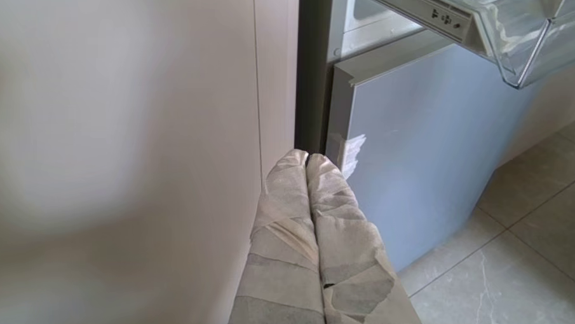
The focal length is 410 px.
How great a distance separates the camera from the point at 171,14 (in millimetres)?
448

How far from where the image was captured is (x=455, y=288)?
1.203 m

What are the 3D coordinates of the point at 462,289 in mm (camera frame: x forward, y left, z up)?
(1201, -501, -367)

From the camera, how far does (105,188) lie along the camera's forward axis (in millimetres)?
529

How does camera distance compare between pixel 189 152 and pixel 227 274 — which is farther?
pixel 227 274

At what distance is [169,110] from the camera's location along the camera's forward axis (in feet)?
1.705

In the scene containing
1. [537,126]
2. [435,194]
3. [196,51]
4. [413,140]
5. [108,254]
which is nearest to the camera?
[196,51]

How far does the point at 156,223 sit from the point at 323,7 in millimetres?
389

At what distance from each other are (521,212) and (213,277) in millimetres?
1095

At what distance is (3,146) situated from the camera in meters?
0.423

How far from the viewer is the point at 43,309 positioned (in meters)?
0.588

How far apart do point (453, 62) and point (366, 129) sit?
0.179m

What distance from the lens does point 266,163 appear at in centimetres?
69.2

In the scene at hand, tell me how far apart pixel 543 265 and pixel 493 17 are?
107.5cm

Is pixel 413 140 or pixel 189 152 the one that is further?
pixel 413 140

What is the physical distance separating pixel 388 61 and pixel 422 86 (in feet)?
0.292

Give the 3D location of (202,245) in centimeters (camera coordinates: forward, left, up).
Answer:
(72.3, 15.1, -14.6)

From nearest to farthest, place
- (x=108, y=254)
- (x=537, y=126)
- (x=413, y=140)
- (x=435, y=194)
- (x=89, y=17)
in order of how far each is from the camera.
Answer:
(x=89, y=17) → (x=108, y=254) → (x=413, y=140) → (x=435, y=194) → (x=537, y=126)

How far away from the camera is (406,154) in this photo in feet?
2.545

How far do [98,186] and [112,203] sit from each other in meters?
0.038

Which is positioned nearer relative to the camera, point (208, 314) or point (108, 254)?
point (108, 254)

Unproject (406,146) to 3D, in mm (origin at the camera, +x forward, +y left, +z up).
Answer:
(762, -211, 27)

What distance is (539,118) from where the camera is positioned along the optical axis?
4.508 feet
